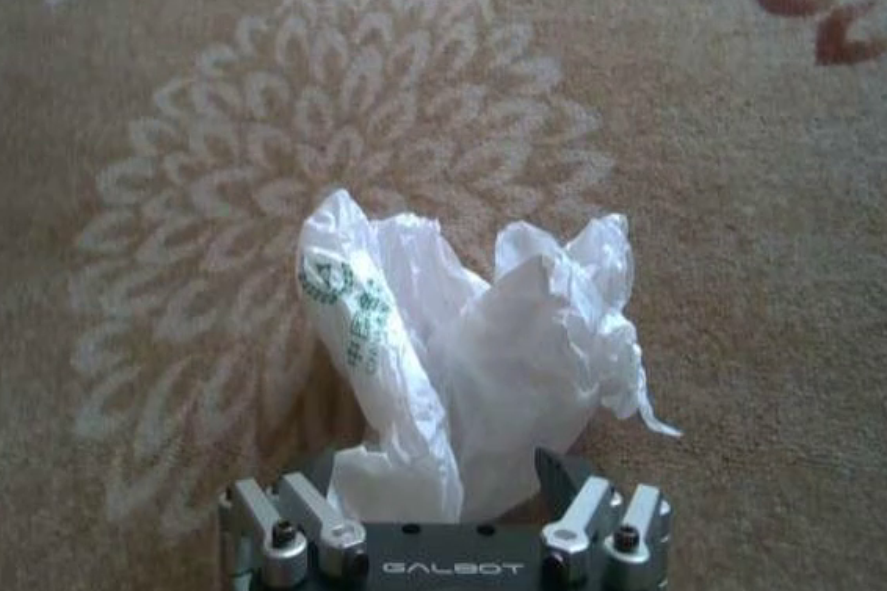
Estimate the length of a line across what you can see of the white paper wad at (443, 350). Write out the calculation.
True span ≈ 16.2 cm
Edge pixels: (336, 365), (630, 324)
Span in the image = √((630 − 336)² + (365 − 324)²) = 297 px
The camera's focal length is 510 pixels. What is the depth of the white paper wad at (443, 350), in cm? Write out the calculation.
Distance from the camera = focal length × true span ÷ span in the image = 510 × 16.2 ÷ 297 = 27.8 cm
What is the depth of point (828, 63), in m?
0.404
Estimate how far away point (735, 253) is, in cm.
34.9
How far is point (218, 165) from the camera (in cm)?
45.5
